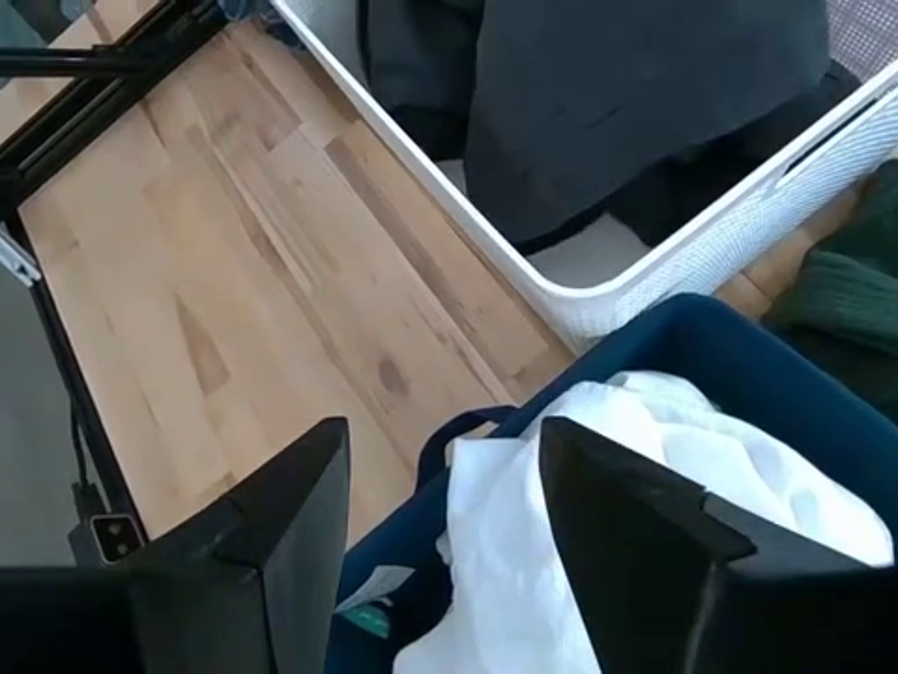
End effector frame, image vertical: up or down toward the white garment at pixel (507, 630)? down
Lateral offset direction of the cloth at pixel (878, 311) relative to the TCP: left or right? right
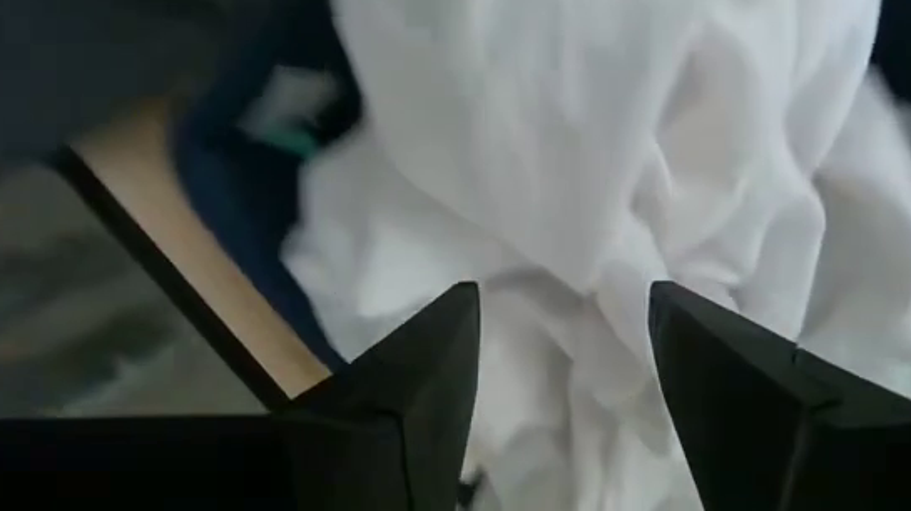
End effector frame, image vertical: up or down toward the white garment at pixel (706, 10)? up
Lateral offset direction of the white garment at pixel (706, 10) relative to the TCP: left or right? right
